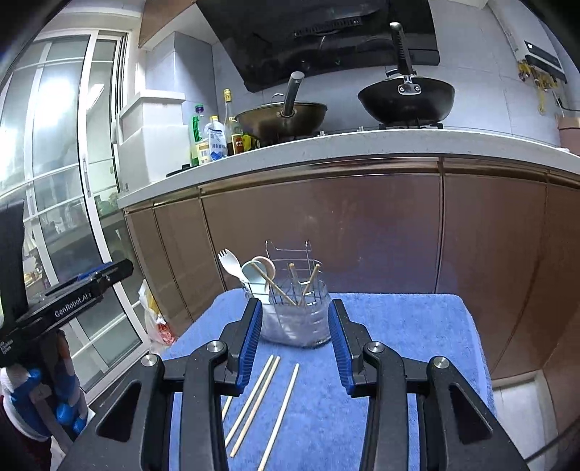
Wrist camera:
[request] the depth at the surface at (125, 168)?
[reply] about 0.649 m
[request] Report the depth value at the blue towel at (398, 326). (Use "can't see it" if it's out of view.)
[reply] about 0.361 m
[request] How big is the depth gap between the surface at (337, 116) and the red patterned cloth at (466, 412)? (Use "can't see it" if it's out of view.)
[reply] can't see it
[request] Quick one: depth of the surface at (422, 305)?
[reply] about 0.394 m
